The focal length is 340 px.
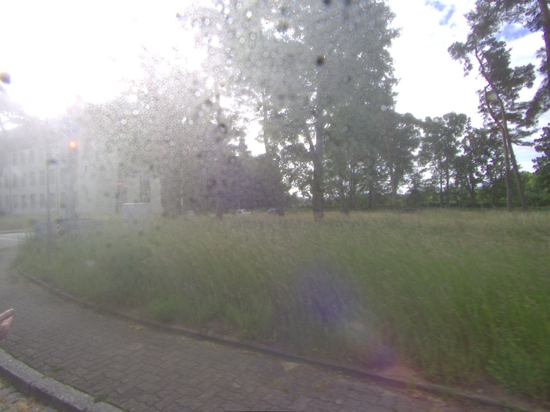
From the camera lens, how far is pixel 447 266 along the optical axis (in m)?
3.66

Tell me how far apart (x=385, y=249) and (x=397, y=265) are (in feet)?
1.83

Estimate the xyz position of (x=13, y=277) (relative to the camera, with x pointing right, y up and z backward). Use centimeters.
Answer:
(-577, -151, -719)

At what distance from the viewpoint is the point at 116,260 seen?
571 centimetres

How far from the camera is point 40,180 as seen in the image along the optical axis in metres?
53.0

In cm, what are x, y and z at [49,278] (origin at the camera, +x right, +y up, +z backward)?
(-426, -132, -617)

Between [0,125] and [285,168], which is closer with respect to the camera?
[285,168]

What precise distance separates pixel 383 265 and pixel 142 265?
3493 millimetres

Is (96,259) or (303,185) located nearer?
(96,259)

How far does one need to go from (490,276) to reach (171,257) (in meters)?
4.39

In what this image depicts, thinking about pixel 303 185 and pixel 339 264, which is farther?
pixel 303 185

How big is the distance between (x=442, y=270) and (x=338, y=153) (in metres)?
16.4

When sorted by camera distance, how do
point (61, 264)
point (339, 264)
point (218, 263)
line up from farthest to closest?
point (61, 264), point (218, 263), point (339, 264)

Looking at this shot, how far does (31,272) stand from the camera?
7183 mm

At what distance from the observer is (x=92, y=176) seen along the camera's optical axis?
152ft

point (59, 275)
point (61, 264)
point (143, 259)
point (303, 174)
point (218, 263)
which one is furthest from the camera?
point (303, 174)

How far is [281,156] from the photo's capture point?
20.3 metres

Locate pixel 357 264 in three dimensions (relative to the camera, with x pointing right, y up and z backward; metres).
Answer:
(1.05, -0.72, -4.36)

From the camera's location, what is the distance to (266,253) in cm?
453

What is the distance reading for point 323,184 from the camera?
19215mm

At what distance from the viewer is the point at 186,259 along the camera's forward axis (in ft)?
17.1

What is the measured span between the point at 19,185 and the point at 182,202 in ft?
155

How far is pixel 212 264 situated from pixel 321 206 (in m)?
14.6
